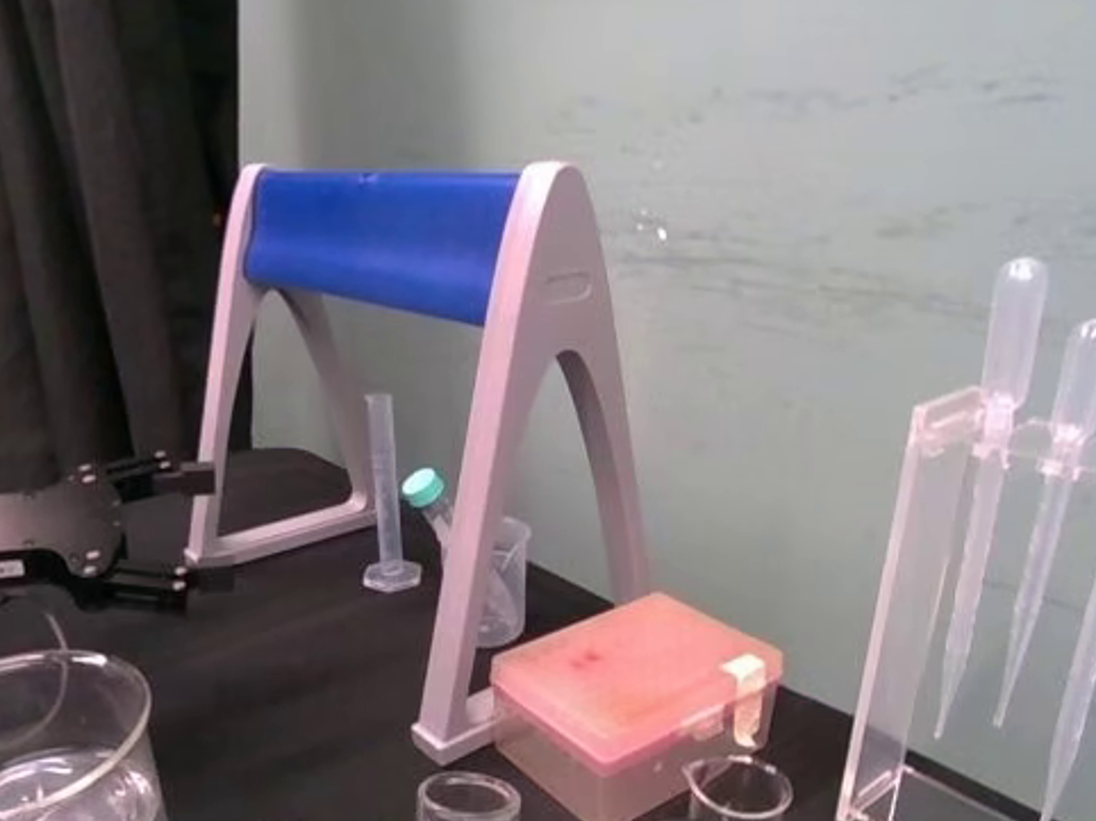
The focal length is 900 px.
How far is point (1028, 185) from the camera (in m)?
0.555
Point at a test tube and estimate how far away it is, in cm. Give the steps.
Position in the image: (392, 574)
Edge pixels: (392, 405), (392, 592)
Size in the image = 592 − 405 = 187 px
Real size ≈ 12.8 cm
Depth = focal length × real size / size in the image = 900 × 12.8 / 187 = 61.6 cm
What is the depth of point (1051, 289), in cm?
56.0
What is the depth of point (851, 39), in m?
0.617
